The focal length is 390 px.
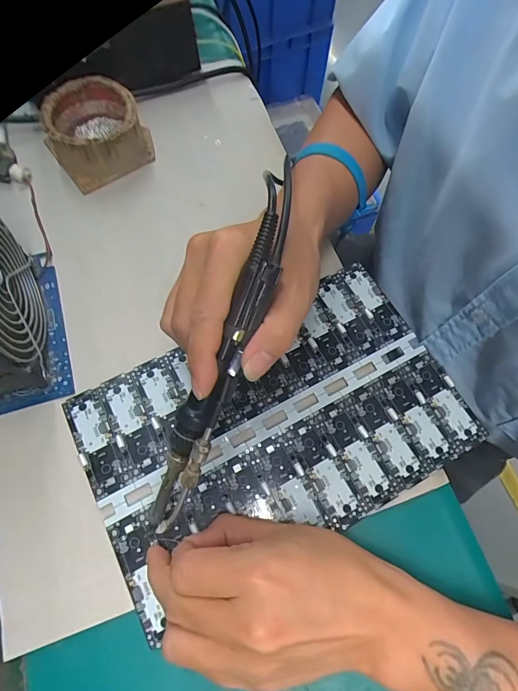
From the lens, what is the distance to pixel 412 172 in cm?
32.8

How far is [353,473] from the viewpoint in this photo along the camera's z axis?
281 mm

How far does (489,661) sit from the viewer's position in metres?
0.200

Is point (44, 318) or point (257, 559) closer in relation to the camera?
point (257, 559)

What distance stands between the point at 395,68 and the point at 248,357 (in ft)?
0.875

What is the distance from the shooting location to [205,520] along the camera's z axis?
0.265 meters

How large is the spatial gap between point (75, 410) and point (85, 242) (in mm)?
154

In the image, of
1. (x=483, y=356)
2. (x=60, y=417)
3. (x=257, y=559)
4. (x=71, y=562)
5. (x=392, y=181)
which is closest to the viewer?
(x=257, y=559)

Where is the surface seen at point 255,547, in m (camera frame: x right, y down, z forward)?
(-0.002, 0.108, 0.206)

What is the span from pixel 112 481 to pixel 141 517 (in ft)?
0.109

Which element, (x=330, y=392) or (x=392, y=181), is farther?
(x=392, y=181)

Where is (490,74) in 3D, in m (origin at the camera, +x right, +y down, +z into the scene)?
(0.142, -0.166, 0.236)

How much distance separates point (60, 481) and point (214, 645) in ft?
0.496

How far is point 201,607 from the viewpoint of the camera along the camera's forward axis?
0.646ft

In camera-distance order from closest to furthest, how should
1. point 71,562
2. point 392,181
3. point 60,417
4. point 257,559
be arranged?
point 257,559, point 71,562, point 60,417, point 392,181

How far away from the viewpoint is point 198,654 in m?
0.193

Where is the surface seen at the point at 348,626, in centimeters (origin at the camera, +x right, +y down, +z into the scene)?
(4.7, 14.6, 20.1)

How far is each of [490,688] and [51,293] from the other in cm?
38.7

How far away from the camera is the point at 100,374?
0.998 ft

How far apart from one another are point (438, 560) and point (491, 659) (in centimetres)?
6.9

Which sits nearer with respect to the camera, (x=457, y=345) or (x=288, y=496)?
(x=288, y=496)

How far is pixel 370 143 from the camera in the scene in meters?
0.359

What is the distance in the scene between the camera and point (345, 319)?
0.327 m
